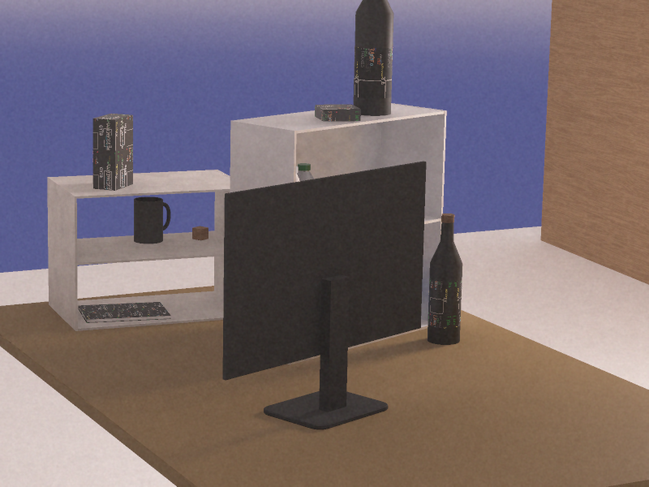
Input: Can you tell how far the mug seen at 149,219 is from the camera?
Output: Around 442 centimeters.
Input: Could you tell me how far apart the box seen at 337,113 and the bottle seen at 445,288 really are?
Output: Around 48 centimeters.
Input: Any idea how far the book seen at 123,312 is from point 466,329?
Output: Around 83 centimeters.
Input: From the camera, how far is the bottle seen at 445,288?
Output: Around 416 centimeters.
